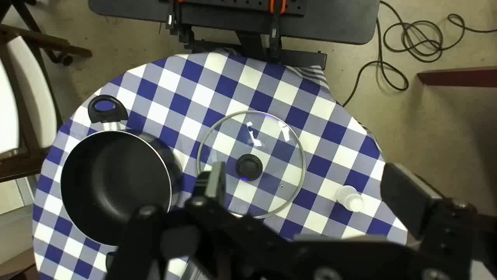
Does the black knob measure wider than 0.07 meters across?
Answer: no
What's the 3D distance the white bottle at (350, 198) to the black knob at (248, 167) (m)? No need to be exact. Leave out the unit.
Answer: 0.20
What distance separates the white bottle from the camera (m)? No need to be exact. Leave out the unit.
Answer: 0.54
